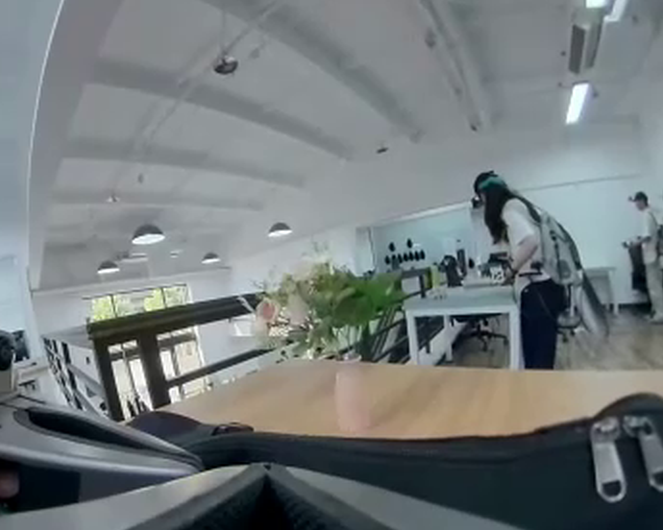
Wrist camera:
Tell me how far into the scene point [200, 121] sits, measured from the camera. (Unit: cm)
Depth: 402.1 centimetres.
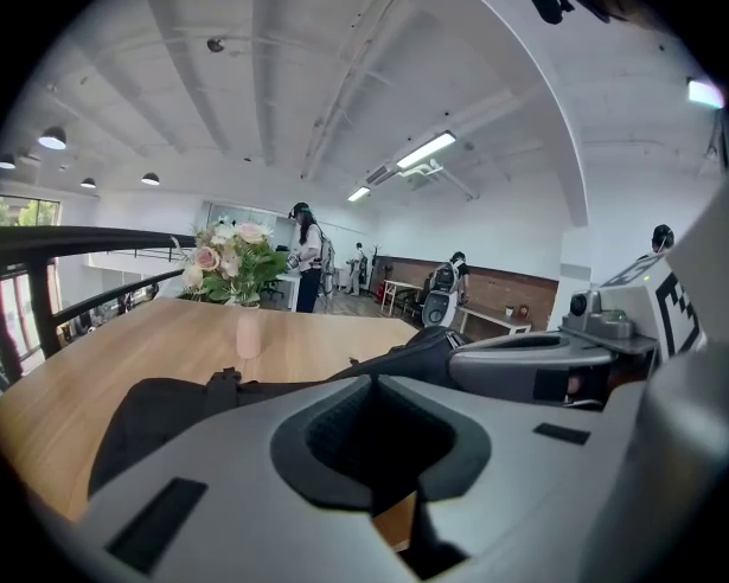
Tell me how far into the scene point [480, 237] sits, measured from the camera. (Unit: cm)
Depth: 280.3 centimetres.
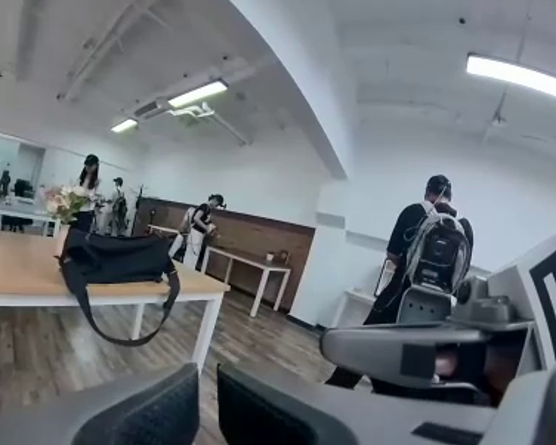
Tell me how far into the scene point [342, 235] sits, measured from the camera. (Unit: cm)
Depth: 320.5 centimetres.
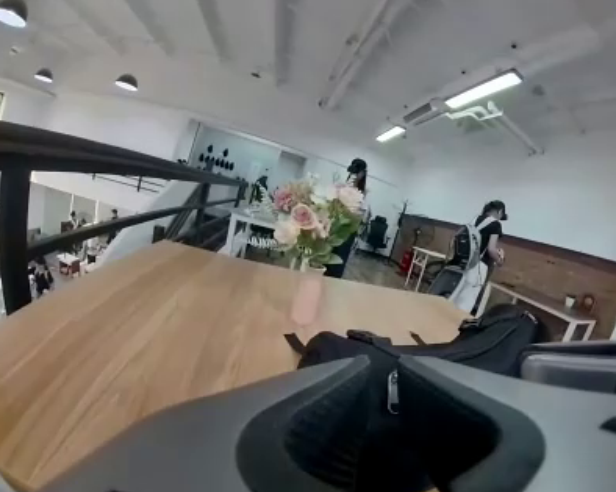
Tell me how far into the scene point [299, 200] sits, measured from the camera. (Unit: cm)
Depth: 38.6 centimetres.
